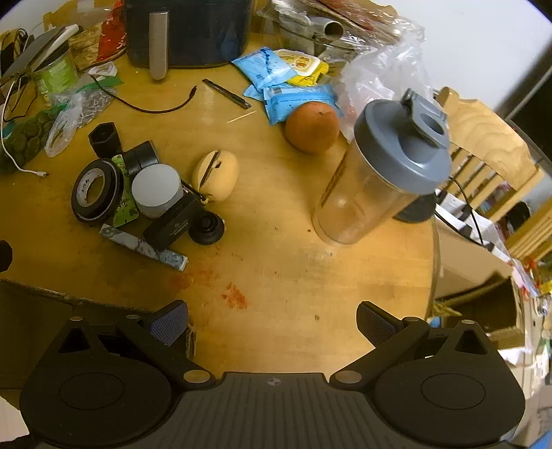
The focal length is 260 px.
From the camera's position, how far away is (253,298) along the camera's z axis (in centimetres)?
26.2

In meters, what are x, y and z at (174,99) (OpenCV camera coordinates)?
(-0.169, -0.229, 0.341)

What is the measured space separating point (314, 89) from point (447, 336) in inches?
15.37

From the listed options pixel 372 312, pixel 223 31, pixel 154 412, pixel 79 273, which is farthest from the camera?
pixel 223 31

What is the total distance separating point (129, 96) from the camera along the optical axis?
32.7cm

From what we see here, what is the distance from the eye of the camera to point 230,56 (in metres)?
0.379

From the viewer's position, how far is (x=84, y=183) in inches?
10.02

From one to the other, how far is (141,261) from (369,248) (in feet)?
0.911

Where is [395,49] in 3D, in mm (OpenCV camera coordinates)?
(191, -321, 304)

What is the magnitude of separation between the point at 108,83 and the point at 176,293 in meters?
0.407

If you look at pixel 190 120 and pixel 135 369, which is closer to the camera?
pixel 135 369

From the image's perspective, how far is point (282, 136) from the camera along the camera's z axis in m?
0.357

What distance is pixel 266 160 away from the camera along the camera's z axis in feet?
1.091

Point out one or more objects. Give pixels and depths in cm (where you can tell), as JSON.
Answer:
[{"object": "black hexagonal cup", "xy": [104, 138], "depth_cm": 26.0}, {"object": "white-lidded jar", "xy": [157, 191], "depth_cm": 24.0}, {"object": "cardboard box", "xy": [483, 269], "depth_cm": 46.6}, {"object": "black tape roll", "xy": [97, 191], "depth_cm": 26.5}, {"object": "orange", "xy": [312, 126], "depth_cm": 31.2}, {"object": "clear shaker bottle", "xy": [380, 173]}]

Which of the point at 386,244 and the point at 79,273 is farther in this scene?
the point at 386,244

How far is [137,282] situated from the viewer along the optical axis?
249 mm

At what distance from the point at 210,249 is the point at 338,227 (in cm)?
14.1

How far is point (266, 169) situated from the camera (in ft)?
1.073
